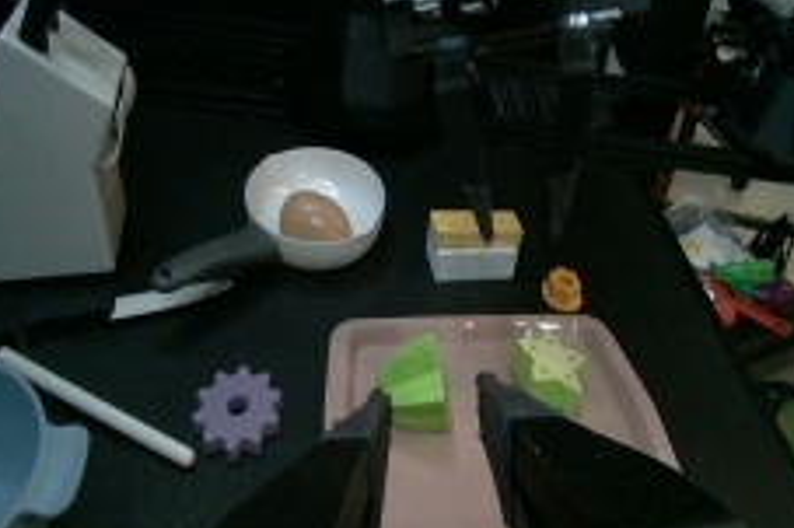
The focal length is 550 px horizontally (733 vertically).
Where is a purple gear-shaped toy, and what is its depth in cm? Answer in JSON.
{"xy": [236, 417], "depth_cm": 33.4}
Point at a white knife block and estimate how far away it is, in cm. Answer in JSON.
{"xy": [47, 127], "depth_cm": 34.6}
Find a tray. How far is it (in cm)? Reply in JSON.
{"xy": [438, 491], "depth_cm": 32.8}
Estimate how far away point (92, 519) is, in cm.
29.1
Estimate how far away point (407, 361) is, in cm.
34.6
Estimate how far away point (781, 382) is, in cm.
86.2
